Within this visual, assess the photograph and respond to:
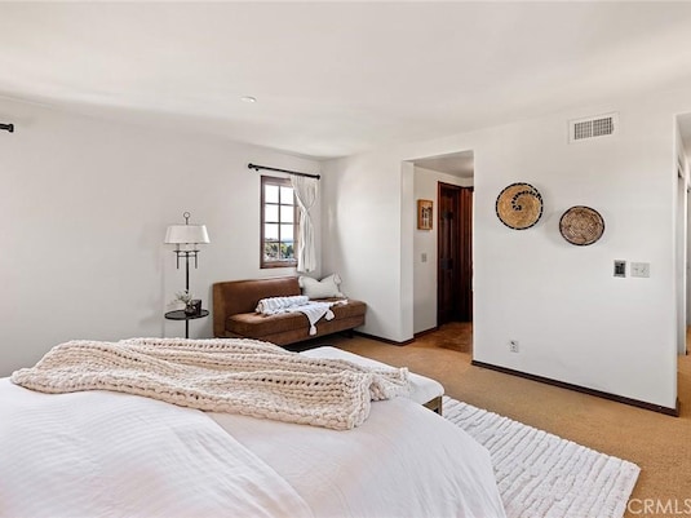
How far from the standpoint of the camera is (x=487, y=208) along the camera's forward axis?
3.95m

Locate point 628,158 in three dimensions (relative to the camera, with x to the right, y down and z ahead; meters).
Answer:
(2.28, -0.81, 3.08)

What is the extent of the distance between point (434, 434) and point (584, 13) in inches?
83.4

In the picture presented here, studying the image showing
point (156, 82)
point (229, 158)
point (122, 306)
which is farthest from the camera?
point (229, 158)

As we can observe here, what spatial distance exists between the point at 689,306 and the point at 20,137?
8.18 metres

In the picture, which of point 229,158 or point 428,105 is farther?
point 229,158

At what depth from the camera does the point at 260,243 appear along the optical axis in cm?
503

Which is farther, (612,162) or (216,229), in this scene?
(216,229)

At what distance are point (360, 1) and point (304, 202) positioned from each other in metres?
3.60

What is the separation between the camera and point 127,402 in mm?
1473

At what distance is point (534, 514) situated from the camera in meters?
1.78

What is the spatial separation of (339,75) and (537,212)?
2.15 m

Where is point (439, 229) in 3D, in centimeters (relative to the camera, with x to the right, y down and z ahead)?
(142, -45, 588)

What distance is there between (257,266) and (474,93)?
3204 mm

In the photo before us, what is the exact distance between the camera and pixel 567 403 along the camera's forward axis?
308 centimetres

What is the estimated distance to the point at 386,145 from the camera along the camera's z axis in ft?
15.6

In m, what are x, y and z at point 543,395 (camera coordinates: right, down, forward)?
(1.66, 1.15, 3.25)

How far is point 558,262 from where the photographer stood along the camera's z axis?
11.4 ft

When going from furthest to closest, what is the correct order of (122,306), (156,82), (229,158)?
1. (229,158)
2. (122,306)
3. (156,82)

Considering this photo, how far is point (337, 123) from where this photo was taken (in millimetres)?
3854

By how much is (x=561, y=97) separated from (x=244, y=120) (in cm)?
278

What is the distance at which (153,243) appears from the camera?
162 inches
